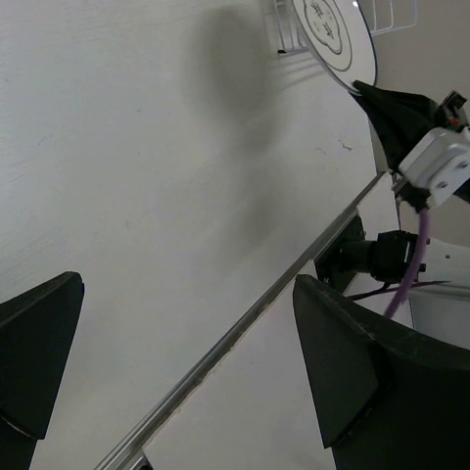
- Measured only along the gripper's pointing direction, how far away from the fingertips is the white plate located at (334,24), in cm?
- Around 36.6 cm to go.
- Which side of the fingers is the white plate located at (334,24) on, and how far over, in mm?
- Just about 151 mm to the right.
